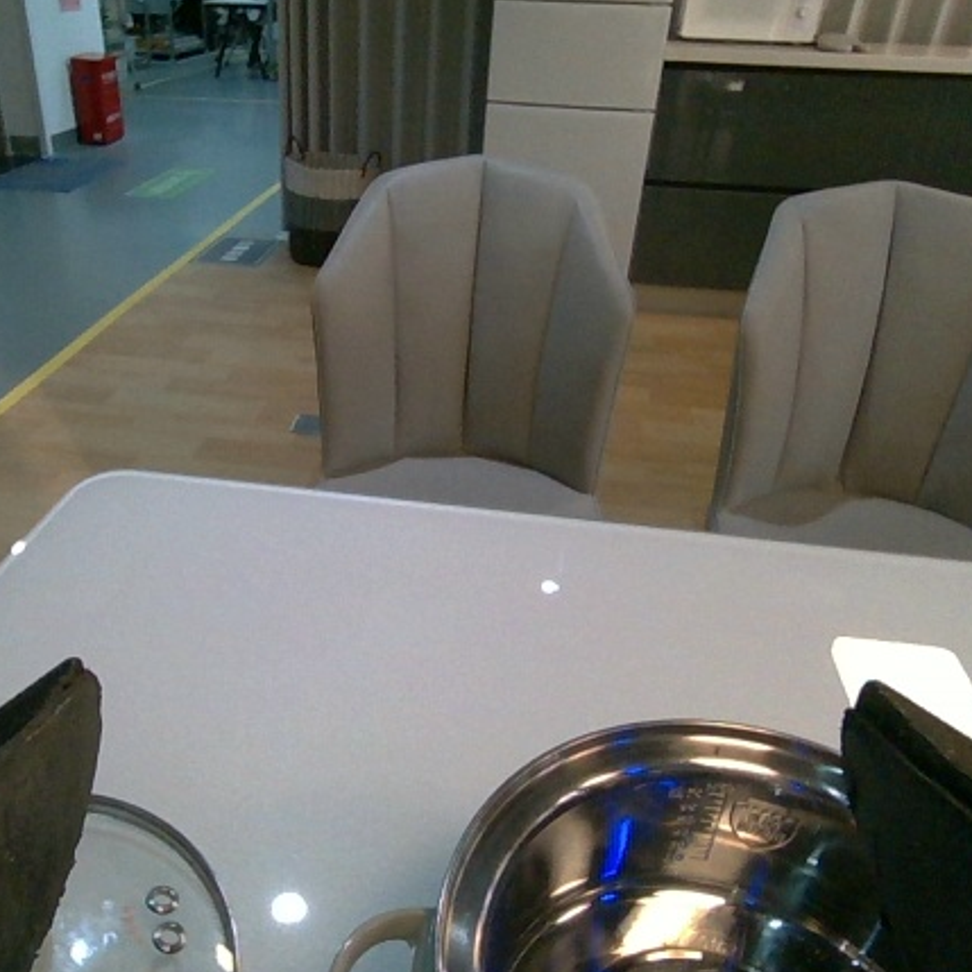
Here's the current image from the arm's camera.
- Where does the pot located at (667, 880) sit, left or right, with respect to the gripper?
- right
- How far forward of the tool tip is the pot located at (667, 880), along the tool axis in mm?
- 185 millimetres
